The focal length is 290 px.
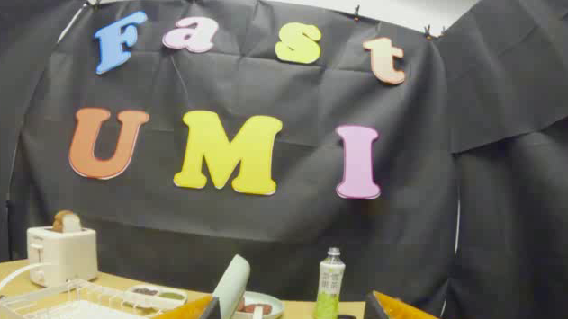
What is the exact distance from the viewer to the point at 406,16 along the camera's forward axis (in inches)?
52.93

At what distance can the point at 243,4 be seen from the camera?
1181mm

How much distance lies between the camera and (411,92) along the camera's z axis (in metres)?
1.16

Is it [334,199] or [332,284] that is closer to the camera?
[332,284]

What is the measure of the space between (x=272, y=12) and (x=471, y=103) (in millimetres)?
999

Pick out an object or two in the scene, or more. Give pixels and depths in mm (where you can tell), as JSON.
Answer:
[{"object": "larger white dish rack", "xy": [69, 309], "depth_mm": 370}, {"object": "toaster", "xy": [62, 252], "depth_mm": 502}, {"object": "green bottle", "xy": [330, 286], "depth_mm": 603}, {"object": "pale green plate", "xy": [232, 290]}]

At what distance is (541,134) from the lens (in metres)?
0.62

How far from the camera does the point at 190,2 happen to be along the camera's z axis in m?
1.13

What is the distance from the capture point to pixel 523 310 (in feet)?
1.67

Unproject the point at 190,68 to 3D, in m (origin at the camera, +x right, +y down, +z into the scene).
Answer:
(-0.368, -0.416, 1.052)

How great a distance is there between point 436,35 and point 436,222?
1192 millimetres

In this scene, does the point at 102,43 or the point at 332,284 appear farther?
the point at 102,43

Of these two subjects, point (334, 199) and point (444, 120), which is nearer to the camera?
point (334, 199)

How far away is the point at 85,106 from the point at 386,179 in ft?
4.00

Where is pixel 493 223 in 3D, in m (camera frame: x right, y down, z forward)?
(0.721, 0.234, 0.782)

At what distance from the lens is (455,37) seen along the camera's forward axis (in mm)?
1124

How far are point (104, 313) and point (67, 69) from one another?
1122 millimetres

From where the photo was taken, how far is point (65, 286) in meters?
0.40
